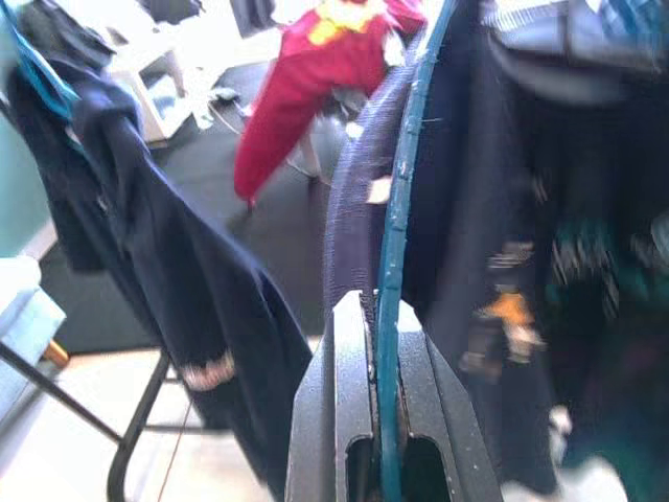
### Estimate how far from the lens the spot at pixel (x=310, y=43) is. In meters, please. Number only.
1.121

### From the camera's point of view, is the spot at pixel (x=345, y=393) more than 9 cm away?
no

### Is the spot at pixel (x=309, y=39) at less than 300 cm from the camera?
yes

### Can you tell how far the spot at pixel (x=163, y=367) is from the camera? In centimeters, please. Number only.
94.6

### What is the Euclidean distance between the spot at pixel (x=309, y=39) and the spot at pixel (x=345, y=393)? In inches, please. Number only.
47.2

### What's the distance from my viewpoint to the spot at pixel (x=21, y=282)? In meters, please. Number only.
1.003

